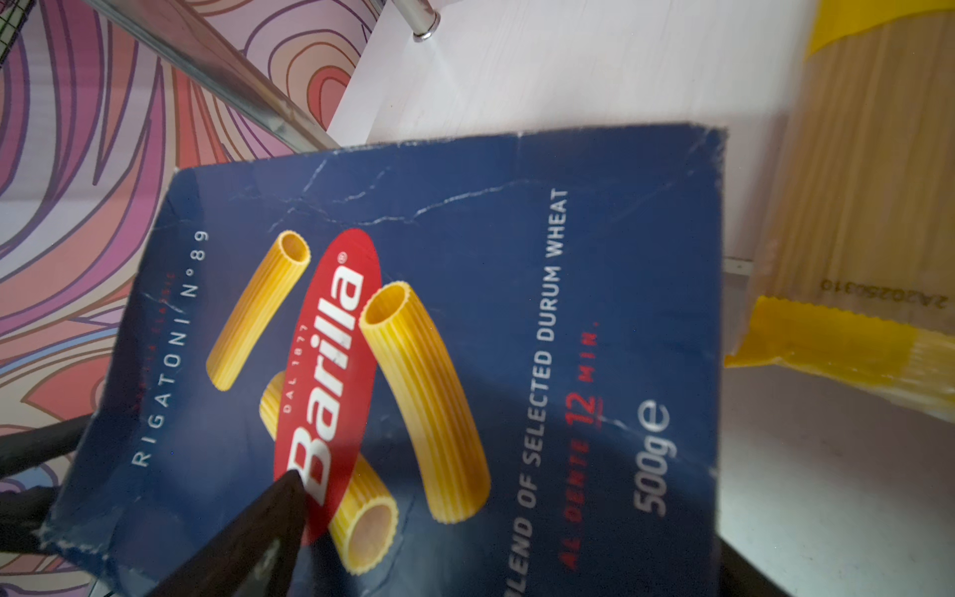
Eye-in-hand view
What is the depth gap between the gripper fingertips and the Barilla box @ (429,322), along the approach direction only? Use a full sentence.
The Barilla box @ (429,322) lies ahead of the gripper tips, along the gripper axis, by 1.6cm.
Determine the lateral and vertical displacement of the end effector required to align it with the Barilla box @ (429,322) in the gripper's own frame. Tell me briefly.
You'd move 0.7cm to the left and 4.1cm up.
